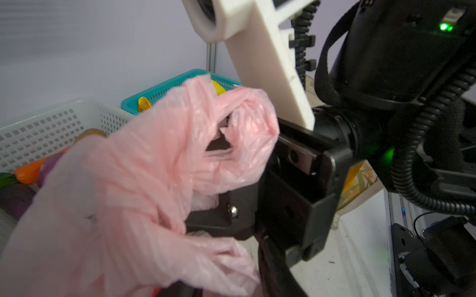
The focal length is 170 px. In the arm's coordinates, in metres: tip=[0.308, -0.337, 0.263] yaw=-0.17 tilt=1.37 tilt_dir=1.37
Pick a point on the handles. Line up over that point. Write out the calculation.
Handles: at (254, 120)
Spot straight below the gripper: (232, 242)
Error right in the image ≈ -0.001 m
Error up in the image ≈ 0.016 m
Image right, in the arm's axes = (cos(yaw), sin(yaw)) = (cos(-0.17), sin(-0.17)) = (0.986, -0.169)
Image up, in the arm's axes = (-sin(yaw), cos(yaw)) = (0.169, 0.986)
Move = error right · image right + error up · image up = -0.001 · (0.986, -0.169) + 0.016 · (0.169, 0.986) = (0.002, 0.016) m
New position = tip + move = (0.308, -0.337) + (0.002, 0.016) = (0.310, -0.321) m
Length of the move = √(0.002² + 0.016²) = 0.016 m
Lined up to begin with (within 0.02 m)? 0.016 < 0.02, so yes
